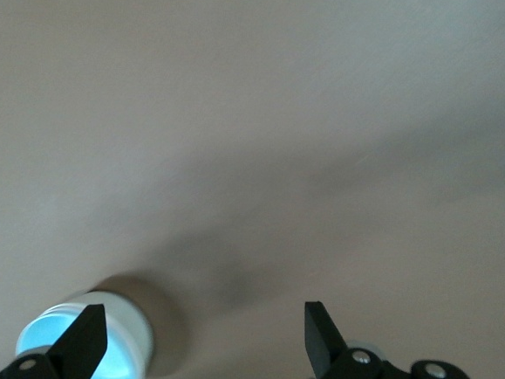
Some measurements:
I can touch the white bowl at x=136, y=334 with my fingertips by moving 72 millimetres left, 93 millimetres down and 134 millimetres forward.
